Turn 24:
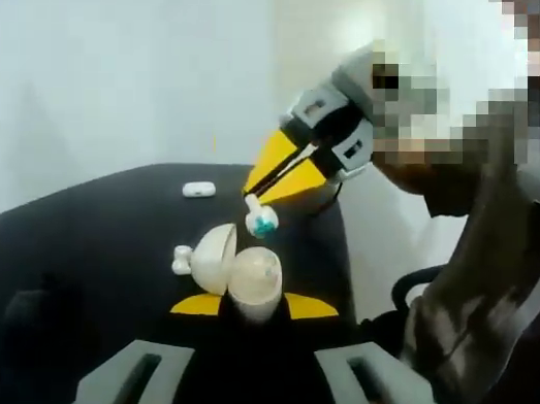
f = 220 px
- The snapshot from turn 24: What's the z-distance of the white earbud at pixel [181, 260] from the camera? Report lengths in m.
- Around 0.164 meters
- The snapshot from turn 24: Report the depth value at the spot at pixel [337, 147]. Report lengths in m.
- Around 0.156 meters
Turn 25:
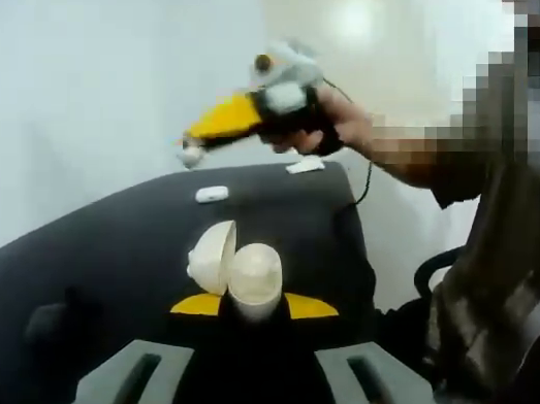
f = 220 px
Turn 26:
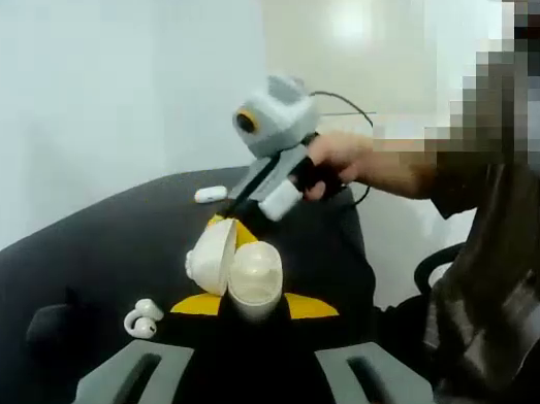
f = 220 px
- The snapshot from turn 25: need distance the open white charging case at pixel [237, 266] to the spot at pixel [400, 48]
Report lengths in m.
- Around 0.830 meters
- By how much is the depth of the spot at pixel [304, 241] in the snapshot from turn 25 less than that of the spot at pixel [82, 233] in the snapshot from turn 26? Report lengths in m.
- 0.068 meters
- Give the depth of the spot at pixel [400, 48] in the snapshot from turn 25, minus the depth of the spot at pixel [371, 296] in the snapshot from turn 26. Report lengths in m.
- 0.377 meters
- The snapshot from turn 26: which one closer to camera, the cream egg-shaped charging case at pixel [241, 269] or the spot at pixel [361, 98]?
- The cream egg-shaped charging case at pixel [241, 269]
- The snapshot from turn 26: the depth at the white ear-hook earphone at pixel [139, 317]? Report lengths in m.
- Around 0.111 meters
